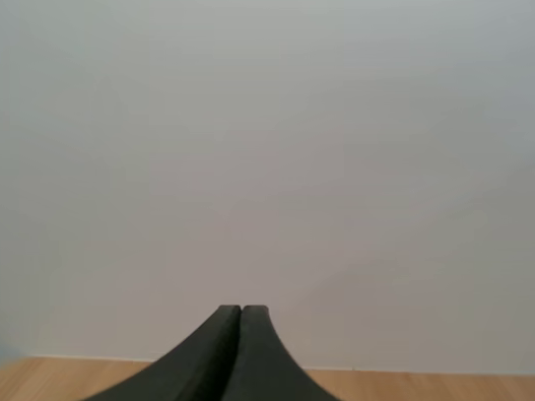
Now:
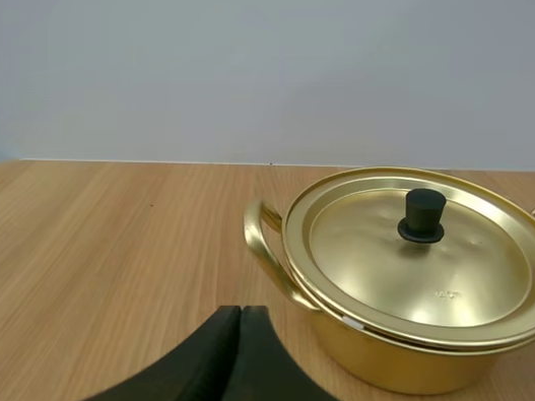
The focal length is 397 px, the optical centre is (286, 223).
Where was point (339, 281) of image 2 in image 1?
out of view
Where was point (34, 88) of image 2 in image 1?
[58, 304]
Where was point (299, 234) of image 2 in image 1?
out of view
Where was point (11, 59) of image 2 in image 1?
[45, 283]
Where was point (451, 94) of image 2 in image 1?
[402, 316]
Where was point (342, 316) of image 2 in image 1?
out of view
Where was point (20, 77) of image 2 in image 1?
[49, 296]
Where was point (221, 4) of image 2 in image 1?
[219, 253]
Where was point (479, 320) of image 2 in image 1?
out of view
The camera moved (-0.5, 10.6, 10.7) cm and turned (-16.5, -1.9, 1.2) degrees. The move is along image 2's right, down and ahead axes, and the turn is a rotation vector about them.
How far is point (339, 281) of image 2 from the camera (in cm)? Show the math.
Same point in image 1: out of view, so can't triangulate
Estimated depth ≈ 21.9 cm
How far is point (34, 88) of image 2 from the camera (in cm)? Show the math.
Same point in image 1: (58, 304)
Lens distortion: small
Corrected for the turn = (58, 304) rotated by (16.5, 1.9, -1.2) degrees = (80, 193)
Disparity in y = 193 − 88 = 105 px
Pixels from centre = 193 − 223 = -30 px
Depth = (focal length × move down − pixels from centre × move ahead) ÷ disparity = (397 × 10.6 − (-30) × 10.7) ÷ 105 = (4208.2 − (-321)) ÷ 105 = 4529.2 ÷ 105 = 43.1 cm
